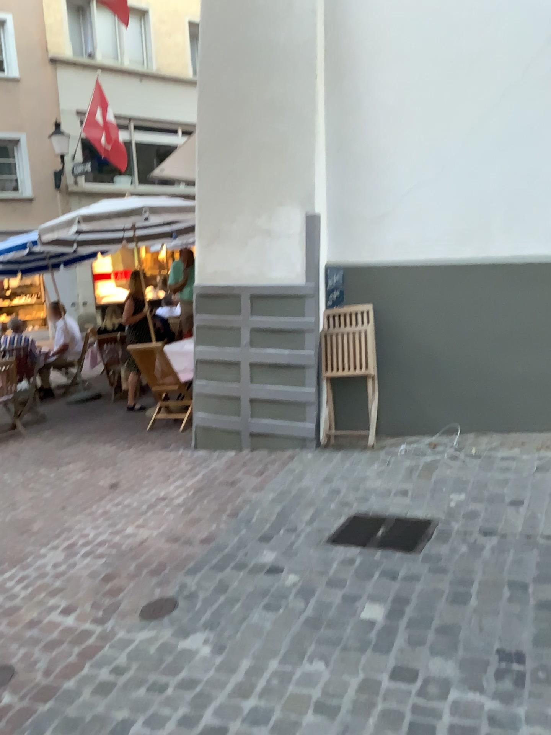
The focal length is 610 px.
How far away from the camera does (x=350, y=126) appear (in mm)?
4375

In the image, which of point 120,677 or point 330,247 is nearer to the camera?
point 120,677

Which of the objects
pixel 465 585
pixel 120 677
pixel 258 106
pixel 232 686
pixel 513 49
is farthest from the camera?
pixel 258 106

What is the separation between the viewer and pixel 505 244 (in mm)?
4047

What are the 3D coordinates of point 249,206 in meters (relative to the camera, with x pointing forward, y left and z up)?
(4.68, 0.19, 1.17)

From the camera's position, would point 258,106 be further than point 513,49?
Yes

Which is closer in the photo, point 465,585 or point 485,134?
point 465,585

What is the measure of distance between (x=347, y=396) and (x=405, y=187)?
5.13 feet

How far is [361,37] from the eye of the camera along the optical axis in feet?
13.9

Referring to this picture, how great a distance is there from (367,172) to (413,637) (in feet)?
10.4

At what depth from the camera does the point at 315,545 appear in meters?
3.18

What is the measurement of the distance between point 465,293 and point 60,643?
319 cm

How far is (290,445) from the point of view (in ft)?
15.6

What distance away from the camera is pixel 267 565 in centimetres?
304

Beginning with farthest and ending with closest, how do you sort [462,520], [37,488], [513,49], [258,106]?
[37,488]
[258,106]
[513,49]
[462,520]

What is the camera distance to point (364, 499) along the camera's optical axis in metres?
3.68

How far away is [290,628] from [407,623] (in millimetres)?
469

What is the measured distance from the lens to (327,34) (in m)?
4.34

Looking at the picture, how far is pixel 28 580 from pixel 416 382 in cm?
281

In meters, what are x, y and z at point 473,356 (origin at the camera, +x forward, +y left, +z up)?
(4.22, -1.37, 0.02)

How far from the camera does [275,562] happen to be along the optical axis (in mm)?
3057

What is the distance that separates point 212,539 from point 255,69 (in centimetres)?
336

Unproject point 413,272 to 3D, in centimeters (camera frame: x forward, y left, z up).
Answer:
(435, -99, 61)
